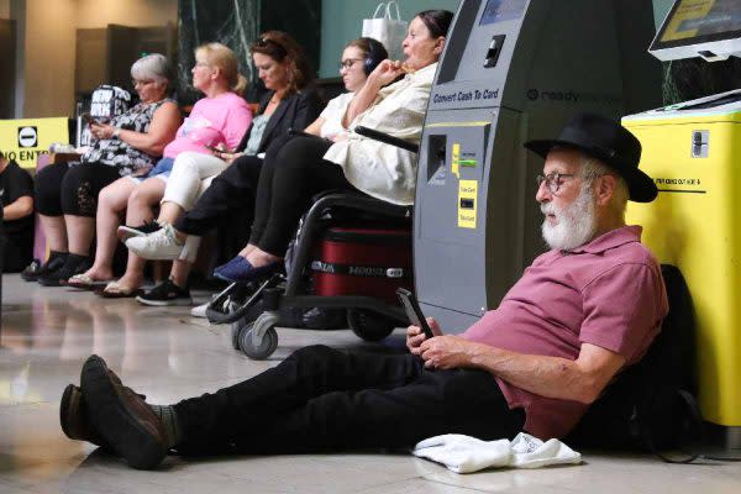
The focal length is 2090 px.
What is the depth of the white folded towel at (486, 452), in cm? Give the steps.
Edges: (413, 454), (579, 452)
Physical size ~ 33.2 cm
Size in pixels = sqrt((579 - 413)**2 + (454 - 452)**2) = 166 px
Depth = focal length * physical size / size in pixels = 2090 * 33.2 / 166 = 418.0 cm
